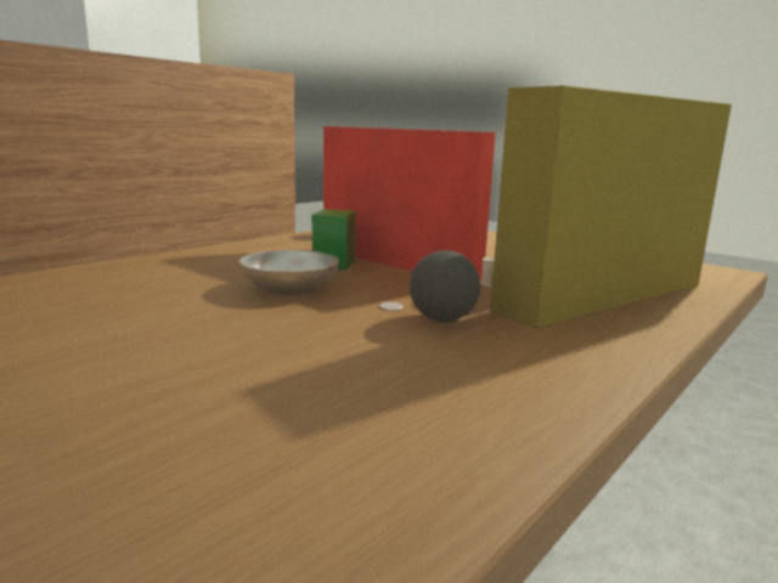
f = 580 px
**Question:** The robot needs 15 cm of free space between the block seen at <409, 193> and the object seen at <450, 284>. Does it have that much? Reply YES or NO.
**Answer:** NO.

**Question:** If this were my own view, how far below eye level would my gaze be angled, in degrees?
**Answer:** 16 deg.

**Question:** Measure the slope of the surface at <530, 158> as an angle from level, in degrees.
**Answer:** 90 deg.

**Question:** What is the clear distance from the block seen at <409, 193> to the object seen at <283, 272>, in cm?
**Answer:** 10 cm.

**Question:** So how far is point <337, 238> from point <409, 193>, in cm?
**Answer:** 9 cm.

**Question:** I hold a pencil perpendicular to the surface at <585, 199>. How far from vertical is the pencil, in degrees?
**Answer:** 90 deg.

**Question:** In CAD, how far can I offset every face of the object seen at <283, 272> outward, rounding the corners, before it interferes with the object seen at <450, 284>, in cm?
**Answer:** 8 cm.

